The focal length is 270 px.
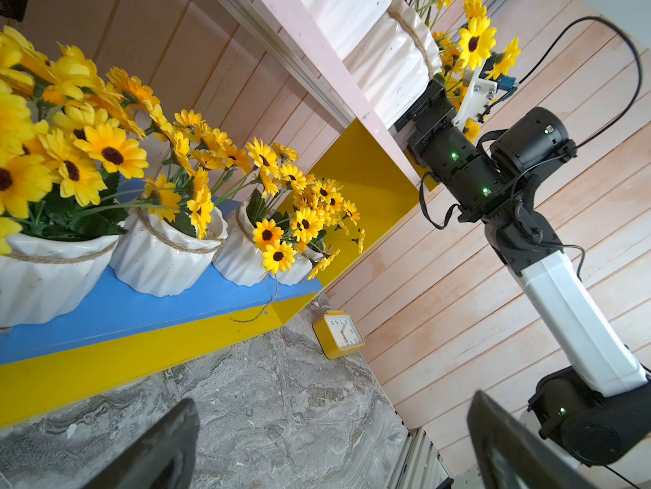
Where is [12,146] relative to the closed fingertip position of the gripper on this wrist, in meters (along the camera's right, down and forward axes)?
(-0.137, -0.092, 0.028)

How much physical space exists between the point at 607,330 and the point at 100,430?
58.7 centimetres

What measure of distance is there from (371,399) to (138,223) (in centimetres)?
64.0

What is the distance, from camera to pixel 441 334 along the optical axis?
0.759 m

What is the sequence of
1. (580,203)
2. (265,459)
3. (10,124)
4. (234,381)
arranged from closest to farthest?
(10,124), (265,459), (234,381), (580,203)

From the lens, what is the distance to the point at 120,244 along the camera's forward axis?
25.4cm

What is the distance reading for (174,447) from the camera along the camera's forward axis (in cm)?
7.6

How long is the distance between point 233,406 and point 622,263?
0.831 metres

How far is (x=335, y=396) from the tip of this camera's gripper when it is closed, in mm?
561

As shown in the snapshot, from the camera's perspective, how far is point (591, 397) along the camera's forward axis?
338mm

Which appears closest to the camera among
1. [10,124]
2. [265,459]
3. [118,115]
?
[10,124]

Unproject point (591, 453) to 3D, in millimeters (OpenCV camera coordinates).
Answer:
(312, 229, 304)

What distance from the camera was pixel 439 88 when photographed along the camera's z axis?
314 mm

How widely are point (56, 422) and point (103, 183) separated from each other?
267 millimetres

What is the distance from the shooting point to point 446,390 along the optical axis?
74.8 cm

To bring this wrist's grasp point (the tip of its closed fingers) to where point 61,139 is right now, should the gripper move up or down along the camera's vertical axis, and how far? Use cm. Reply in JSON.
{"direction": "up", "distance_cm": 10.6}

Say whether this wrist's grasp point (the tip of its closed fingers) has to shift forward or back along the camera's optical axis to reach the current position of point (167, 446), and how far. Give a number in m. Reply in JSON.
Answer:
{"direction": "back", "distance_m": 0.022}

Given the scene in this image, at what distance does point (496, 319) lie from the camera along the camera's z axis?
0.696m

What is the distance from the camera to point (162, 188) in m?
0.215

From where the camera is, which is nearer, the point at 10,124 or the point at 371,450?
the point at 10,124

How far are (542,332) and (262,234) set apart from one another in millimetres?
722

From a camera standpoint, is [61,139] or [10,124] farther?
[61,139]

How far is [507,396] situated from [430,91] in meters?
0.729

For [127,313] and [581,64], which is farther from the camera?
[581,64]

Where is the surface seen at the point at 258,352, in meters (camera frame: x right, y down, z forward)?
(-0.126, 0.192, 0.519)

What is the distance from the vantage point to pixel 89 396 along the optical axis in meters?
0.309

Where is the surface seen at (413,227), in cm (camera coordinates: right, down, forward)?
(26.4, -4.4, 80.5)
